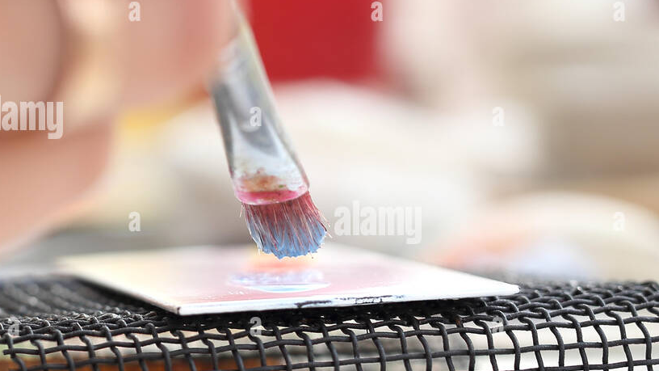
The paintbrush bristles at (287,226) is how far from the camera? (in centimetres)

16.8

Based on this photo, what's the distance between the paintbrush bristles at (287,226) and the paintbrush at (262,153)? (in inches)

0.3

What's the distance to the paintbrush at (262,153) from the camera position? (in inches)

6.5

